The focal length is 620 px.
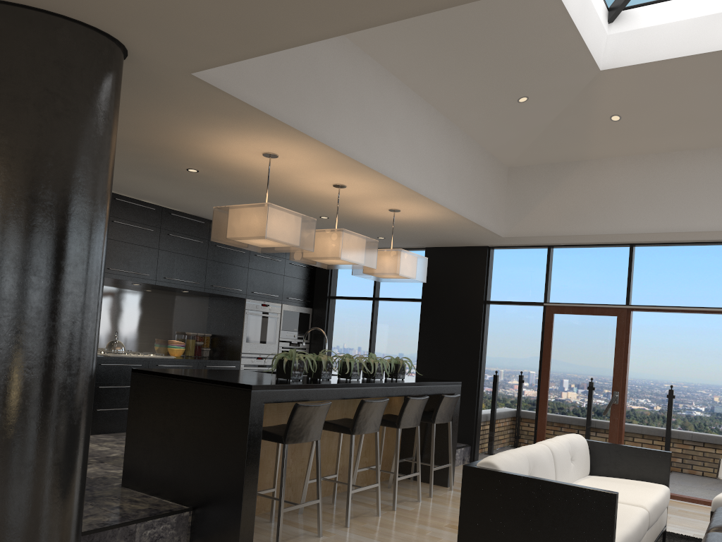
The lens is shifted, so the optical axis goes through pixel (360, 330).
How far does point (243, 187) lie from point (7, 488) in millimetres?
3686

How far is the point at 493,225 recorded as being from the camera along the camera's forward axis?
6.94m

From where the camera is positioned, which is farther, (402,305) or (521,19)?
(402,305)

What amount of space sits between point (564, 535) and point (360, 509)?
7.64 feet

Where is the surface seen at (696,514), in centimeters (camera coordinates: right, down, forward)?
(322, 176, 596)

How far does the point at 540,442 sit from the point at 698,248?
3.73 metres

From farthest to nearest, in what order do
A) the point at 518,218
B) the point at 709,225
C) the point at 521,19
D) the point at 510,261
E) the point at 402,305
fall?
the point at 402,305 → the point at 510,261 → the point at 518,218 → the point at 709,225 → the point at 521,19

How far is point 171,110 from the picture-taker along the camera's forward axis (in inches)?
154

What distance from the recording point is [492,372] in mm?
7818

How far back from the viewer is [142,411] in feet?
14.4

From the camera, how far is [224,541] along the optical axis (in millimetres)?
3873

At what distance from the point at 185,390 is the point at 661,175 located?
5142 millimetres

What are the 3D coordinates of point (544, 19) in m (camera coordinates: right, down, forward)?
(1.36, -2.31, 4.63)

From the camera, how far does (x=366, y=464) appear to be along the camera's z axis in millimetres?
6058

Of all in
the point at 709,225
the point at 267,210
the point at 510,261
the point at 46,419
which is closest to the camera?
the point at 46,419

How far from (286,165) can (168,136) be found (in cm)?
93

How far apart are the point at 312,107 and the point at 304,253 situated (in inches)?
54.1

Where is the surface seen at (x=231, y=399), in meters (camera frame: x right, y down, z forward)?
(-0.81, 0.43, 3.91)

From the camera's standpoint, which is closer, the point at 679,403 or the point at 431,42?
the point at 431,42

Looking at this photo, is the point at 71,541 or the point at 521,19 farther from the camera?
the point at 521,19

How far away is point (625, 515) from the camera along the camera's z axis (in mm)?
3563

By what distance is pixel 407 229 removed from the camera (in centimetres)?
721

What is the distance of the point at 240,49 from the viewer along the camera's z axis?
2.99 m
